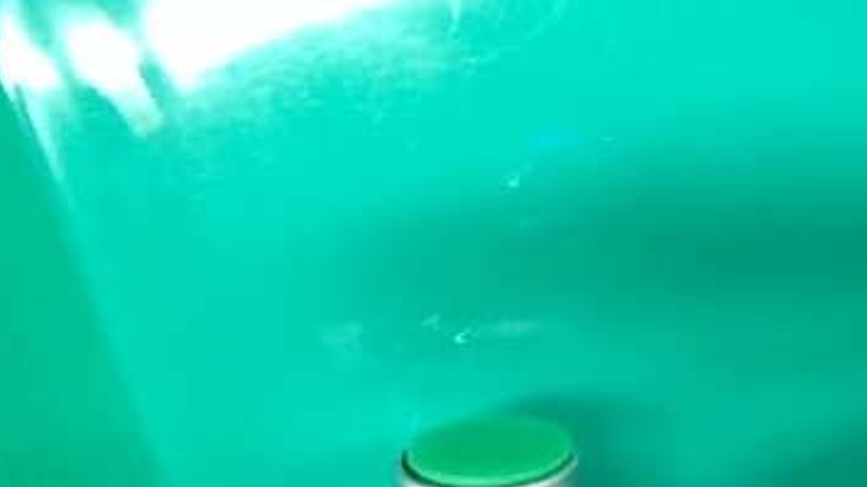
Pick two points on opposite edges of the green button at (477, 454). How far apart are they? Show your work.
Actual size: about 2.5 cm
Edge pixels: (407, 462), (575, 445)
Size in pixels = sqrt((575 - 407)^2 + (462 - 445)^2) = 169 px
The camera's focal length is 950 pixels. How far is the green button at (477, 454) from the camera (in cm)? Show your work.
Distance = focal length * actual size / size in pixels = 950 * 2.5 / 169 = 14.1 cm
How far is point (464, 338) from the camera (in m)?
0.172
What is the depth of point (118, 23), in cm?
16.2
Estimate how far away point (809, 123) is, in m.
0.165
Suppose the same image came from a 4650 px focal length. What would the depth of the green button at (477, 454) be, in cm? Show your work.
Distance = focal length * actual size / size in pixels = 4650 * 2.5 / 169 = 68.8 cm
